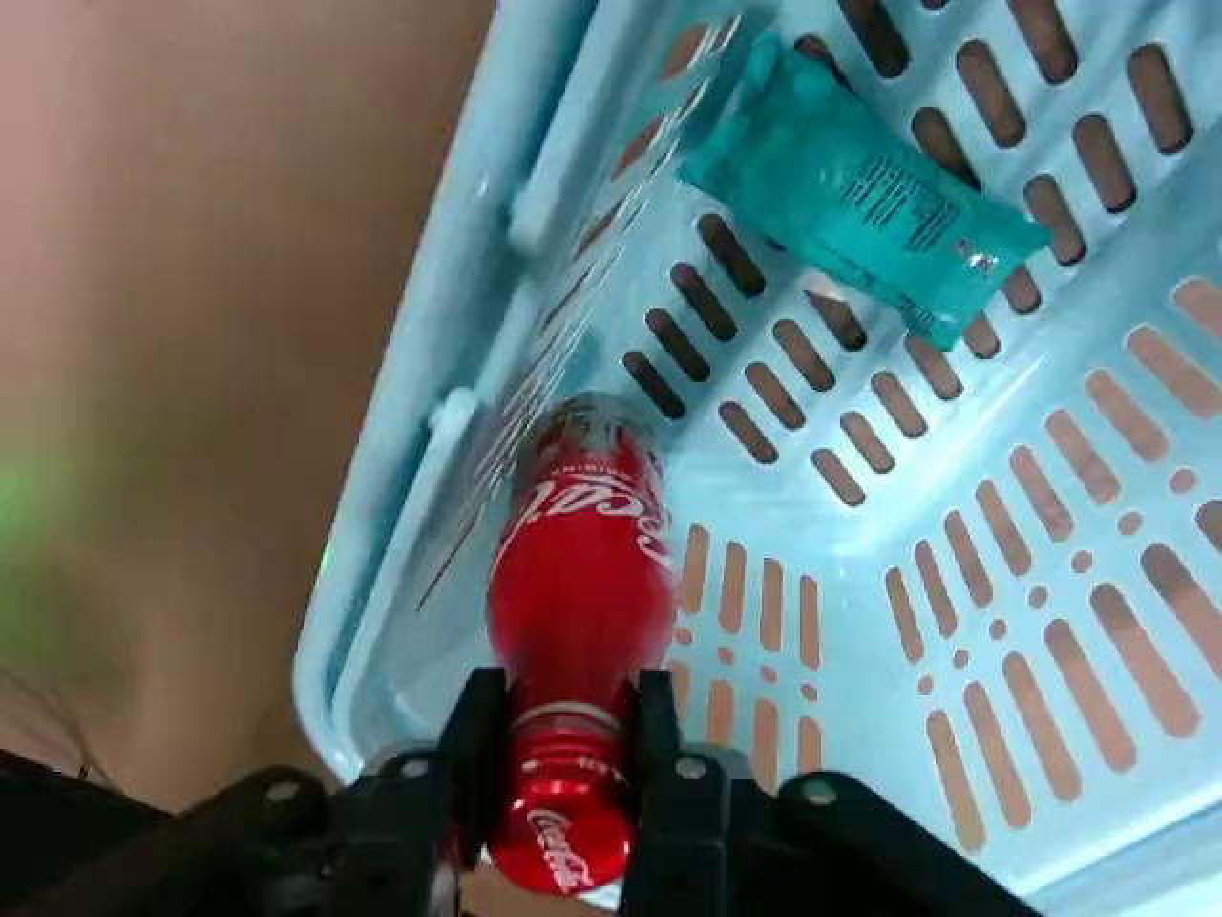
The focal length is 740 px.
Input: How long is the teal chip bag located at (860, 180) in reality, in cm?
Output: 11.5
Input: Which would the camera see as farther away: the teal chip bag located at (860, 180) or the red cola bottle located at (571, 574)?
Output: teal chip bag
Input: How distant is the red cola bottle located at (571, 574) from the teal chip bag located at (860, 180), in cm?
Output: 17.7
